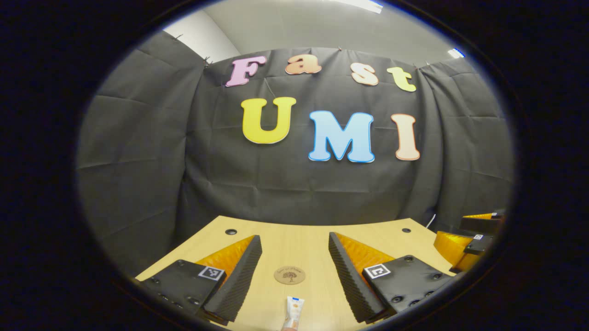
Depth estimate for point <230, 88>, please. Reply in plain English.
87 cm or so.
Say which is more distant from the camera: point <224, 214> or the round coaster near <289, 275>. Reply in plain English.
Point <224, 214> is the more distant one.
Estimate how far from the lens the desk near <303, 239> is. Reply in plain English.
Close to 59 cm.
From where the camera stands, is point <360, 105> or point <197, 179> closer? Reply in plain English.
Pretty sure it's point <360, 105>.
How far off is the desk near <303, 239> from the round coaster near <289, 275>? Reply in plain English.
Looks like 25 cm.
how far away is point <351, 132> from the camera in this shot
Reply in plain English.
Depth: 82 cm.
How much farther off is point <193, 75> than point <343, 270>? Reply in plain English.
It's 69 cm deeper.
